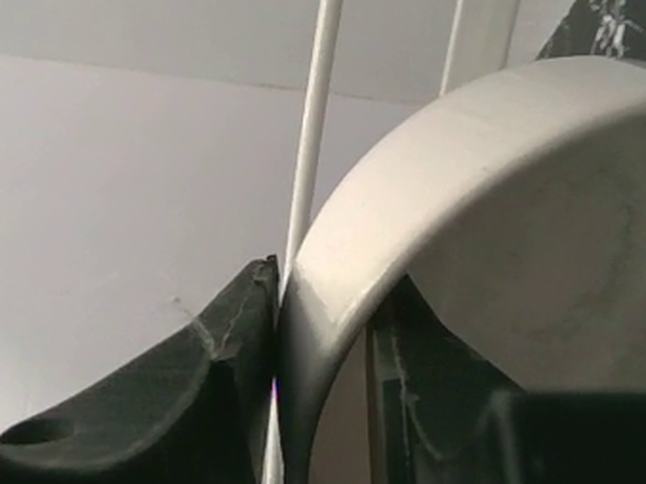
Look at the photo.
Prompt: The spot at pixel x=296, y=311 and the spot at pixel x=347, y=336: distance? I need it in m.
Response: approx 0.014 metres

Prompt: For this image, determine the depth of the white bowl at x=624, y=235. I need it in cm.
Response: It's about 16.3 centimetres away.

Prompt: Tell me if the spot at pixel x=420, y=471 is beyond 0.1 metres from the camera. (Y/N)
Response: N

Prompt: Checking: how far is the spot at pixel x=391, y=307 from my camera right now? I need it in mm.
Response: Roughly 117 millimetres.

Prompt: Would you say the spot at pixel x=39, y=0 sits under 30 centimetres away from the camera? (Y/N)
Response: N

